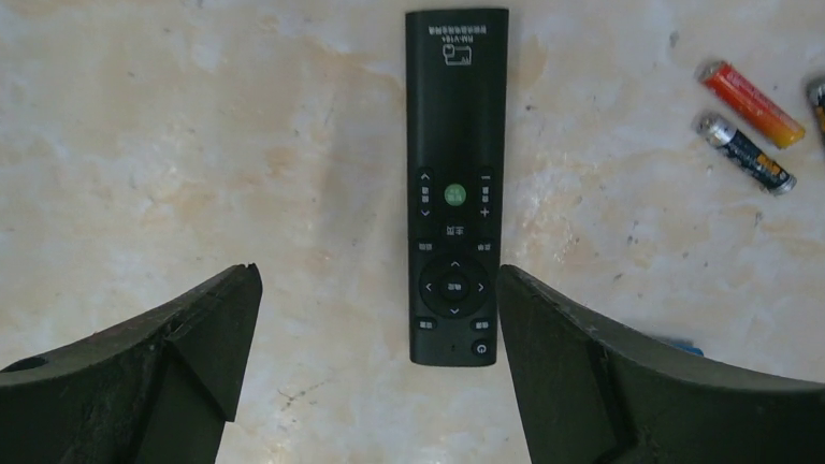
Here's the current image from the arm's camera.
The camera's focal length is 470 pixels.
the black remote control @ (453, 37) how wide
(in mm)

Around 38 mm across.

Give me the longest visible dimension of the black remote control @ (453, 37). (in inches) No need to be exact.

My estimate is 6 in.

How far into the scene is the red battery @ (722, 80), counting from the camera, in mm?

Roughly 176 mm.

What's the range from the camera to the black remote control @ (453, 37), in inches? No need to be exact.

Approximately 7 in.

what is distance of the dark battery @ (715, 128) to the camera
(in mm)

180 mm, roughly.

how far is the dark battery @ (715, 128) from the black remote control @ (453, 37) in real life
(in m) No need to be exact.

That's roughly 0.11 m.

